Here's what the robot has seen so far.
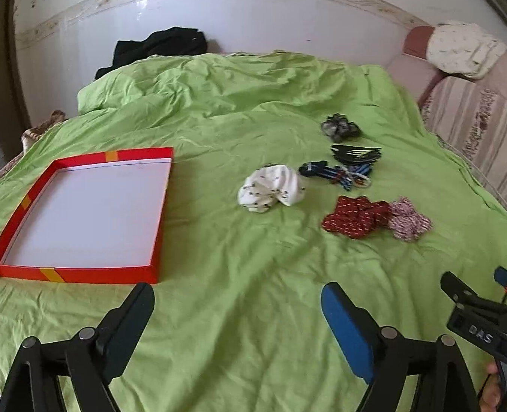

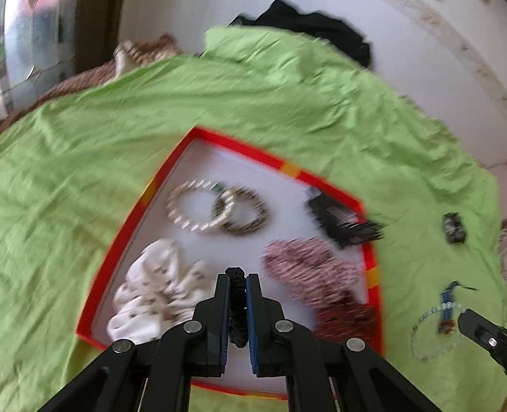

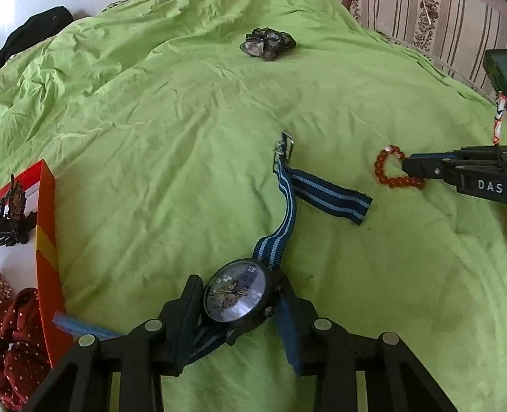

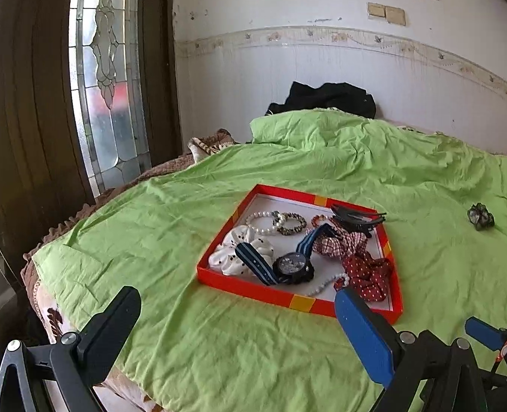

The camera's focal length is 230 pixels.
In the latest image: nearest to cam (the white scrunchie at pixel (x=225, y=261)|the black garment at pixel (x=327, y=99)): the white scrunchie
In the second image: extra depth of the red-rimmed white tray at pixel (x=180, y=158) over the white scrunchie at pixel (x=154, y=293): 0.122 m
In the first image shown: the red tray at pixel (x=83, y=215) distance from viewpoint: 0.264 m
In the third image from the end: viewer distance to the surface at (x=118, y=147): 0.235 m
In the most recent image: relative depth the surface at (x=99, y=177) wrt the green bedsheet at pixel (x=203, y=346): 0.607 m
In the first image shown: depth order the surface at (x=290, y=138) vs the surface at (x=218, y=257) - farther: the surface at (x=290, y=138)
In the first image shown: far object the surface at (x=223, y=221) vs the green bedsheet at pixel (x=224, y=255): the surface at (x=223, y=221)
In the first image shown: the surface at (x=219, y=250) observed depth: 0.251 m
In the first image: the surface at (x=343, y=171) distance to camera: 0.373 m
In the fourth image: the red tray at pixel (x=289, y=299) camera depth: 0.243 m
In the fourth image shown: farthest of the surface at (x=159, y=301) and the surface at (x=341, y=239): the surface at (x=341, y=239)
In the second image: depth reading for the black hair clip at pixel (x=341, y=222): 0.263 m
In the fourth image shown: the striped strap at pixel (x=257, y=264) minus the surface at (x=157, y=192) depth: -0.224 m
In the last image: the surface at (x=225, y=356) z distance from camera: 0.188 m
